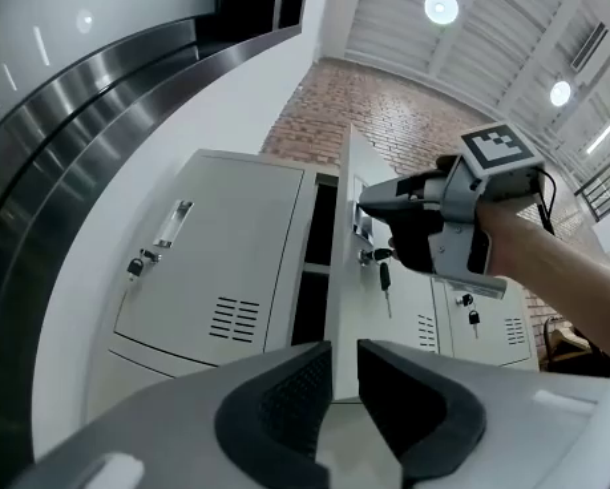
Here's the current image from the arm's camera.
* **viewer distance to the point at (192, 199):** 0.40 m
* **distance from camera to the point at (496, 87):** 2.22 m
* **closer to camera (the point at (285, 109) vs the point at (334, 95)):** the point at (285, 109)
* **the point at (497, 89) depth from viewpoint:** 2.24 m
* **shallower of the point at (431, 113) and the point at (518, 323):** the point at (518, 323)
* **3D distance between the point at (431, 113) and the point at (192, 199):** 2.64 m
